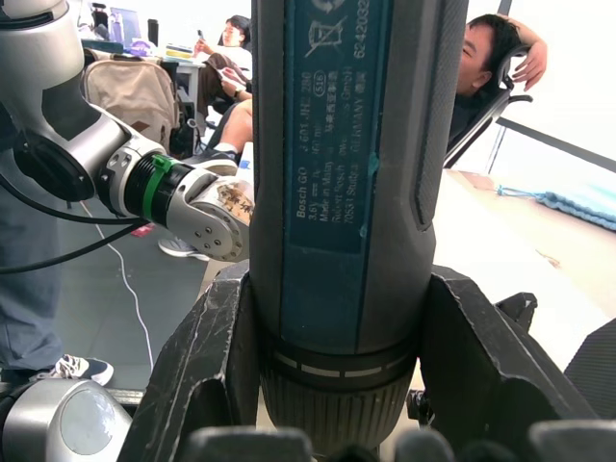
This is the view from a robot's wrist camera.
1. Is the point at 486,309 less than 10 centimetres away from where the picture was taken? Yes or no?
yes
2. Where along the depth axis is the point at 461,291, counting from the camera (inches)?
That's 2.8 inches.
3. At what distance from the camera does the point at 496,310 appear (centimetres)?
Looks like 6.7 centimetres.
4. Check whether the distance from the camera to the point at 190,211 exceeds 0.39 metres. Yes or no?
no
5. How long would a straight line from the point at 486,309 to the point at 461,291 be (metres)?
Just about 0.006 metres.
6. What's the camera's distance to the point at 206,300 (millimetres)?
Depth: 72 millimetres.
